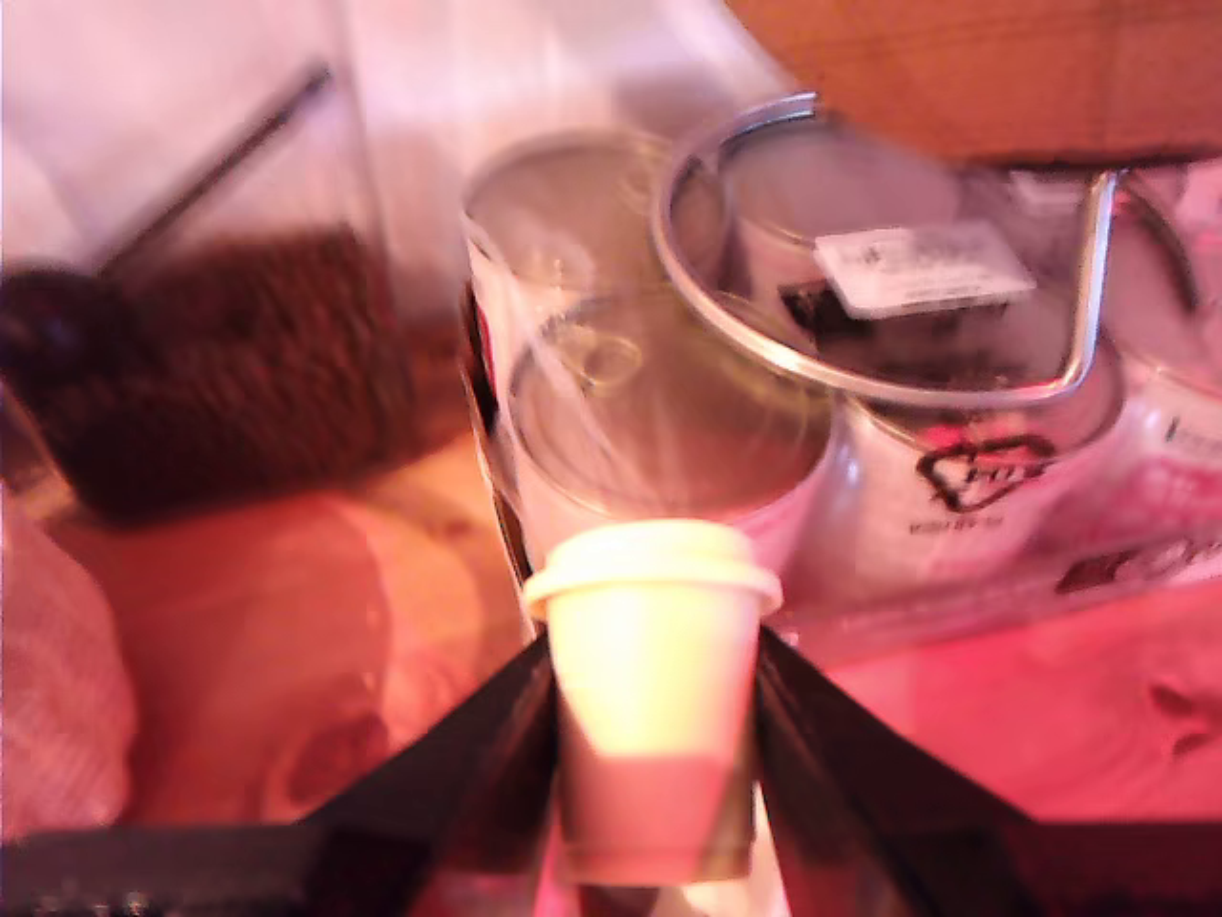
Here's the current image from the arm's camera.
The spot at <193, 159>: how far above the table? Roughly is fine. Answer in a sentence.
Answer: Relative to the table, the height of the spot at <193, 159> is 104mm.
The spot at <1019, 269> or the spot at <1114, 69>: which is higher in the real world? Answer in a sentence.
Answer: Of the spot at <1019, 269> and the spot at <1114, 69>, the spot at <1114, 69> is higher.
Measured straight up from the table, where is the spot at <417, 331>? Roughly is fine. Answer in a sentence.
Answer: Relative to the table, the height of the spot at <417, 331> is 0mm.
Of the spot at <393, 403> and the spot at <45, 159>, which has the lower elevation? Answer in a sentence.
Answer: Of the spot at <393, 403> and the spot at <45, 159>, the spot at <393, 403> is lower.
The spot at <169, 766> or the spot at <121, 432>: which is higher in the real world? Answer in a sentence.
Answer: The one that's higher is the spot at <121, 432>.
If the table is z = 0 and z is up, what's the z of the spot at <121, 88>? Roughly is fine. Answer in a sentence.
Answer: The spot at <121, 88> is 136mm above the table.
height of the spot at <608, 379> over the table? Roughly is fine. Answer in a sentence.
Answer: Measured up from the table, the spot at <608, 379> is at 118mm.
